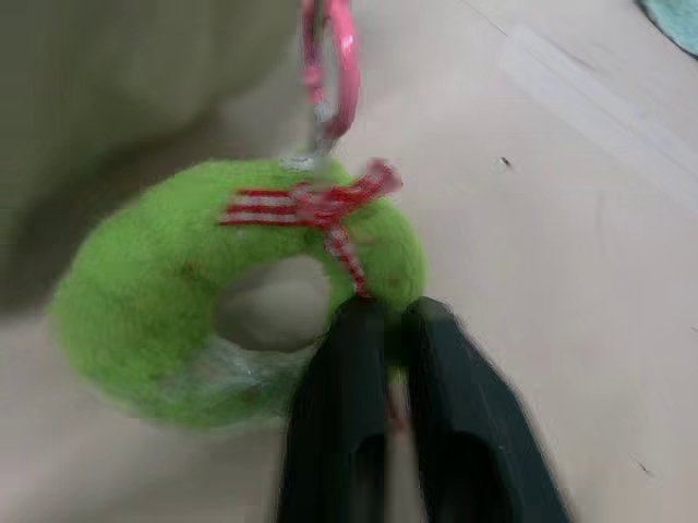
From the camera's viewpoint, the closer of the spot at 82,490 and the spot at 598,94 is the spot at 82,490.
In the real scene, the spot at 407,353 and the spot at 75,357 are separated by 64 millimeters, point to point.
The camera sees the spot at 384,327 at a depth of 89 millimeters.
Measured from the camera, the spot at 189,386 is 87 millimeters away.
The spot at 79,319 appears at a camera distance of 81 millimeters.
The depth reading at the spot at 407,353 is 83 millimeters.
